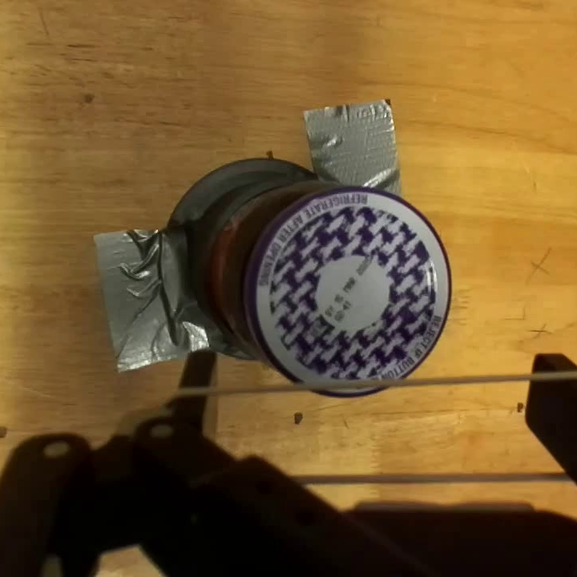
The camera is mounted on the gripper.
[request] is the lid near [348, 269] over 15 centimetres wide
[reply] nope
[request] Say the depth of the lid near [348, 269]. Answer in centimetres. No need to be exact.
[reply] 18
